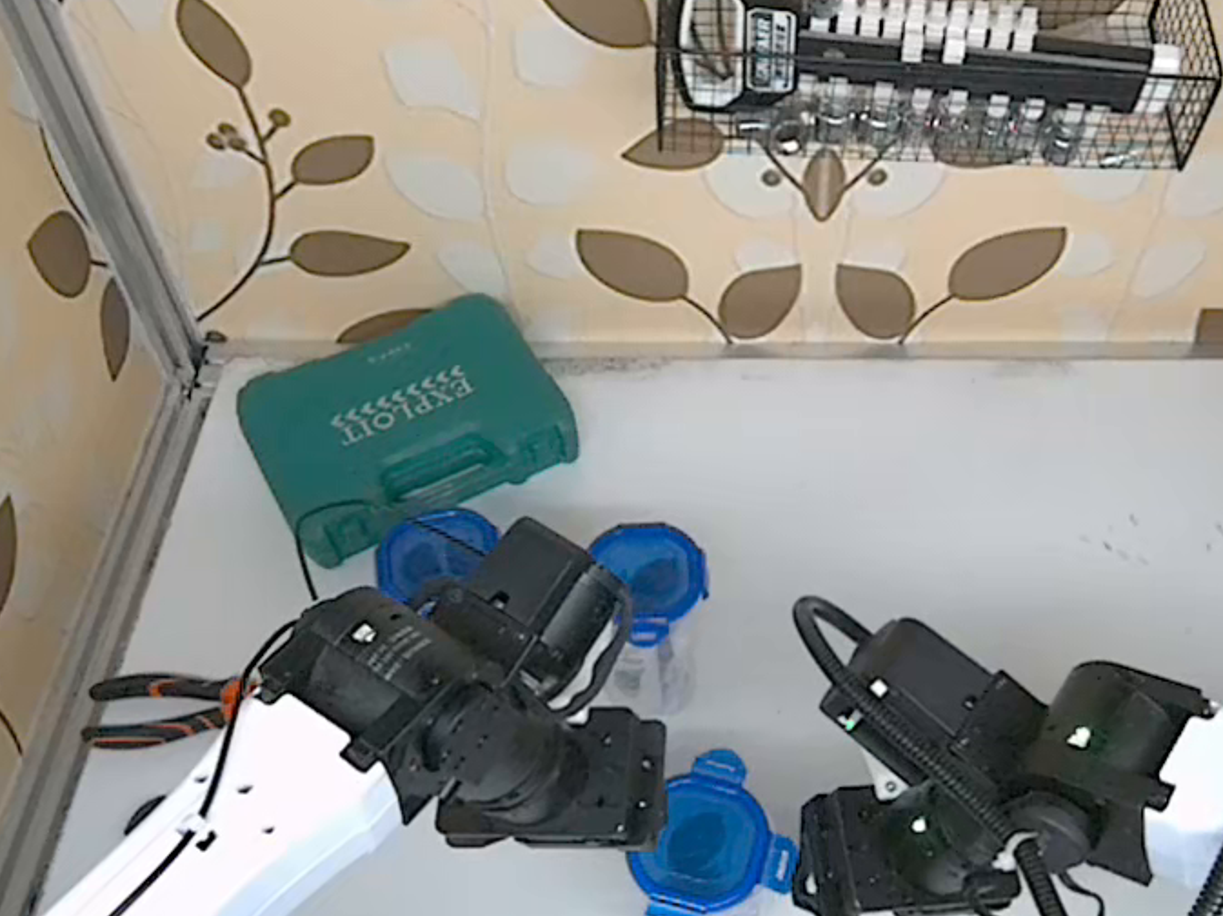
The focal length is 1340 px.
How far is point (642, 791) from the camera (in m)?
0.679
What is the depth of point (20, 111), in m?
1.035
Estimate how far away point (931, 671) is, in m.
0.613
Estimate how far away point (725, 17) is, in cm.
84.6
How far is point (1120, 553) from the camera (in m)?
1.101
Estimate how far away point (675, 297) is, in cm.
123.8
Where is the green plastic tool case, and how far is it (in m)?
(451, 408), 1.132 m
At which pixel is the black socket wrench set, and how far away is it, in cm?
(835, 66), 87.3 cm
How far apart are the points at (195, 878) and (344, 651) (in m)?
0.099
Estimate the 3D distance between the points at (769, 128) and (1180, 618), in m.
0.503
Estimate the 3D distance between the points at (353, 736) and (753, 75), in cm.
55.8
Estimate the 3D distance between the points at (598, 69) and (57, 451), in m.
0.535
